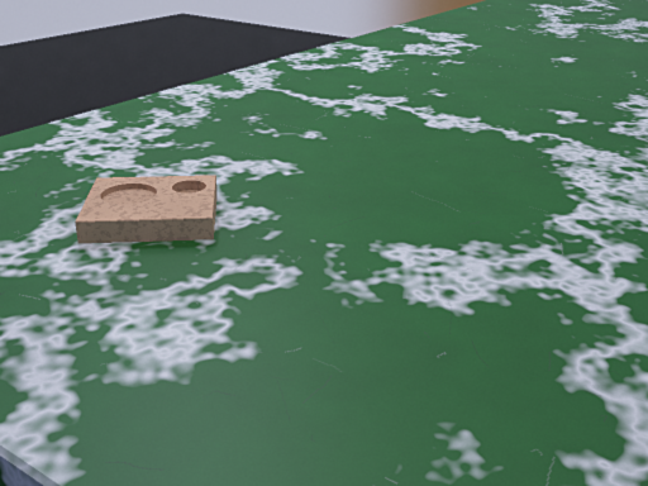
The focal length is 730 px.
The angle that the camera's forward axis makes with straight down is 63 deg.
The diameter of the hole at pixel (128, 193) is 1.2 in.
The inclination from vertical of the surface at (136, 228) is 0 deg.
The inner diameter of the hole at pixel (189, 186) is 0.8 in.
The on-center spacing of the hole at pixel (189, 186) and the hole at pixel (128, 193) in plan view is 1.3 in.
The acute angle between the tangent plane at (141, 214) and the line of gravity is 88 deg.
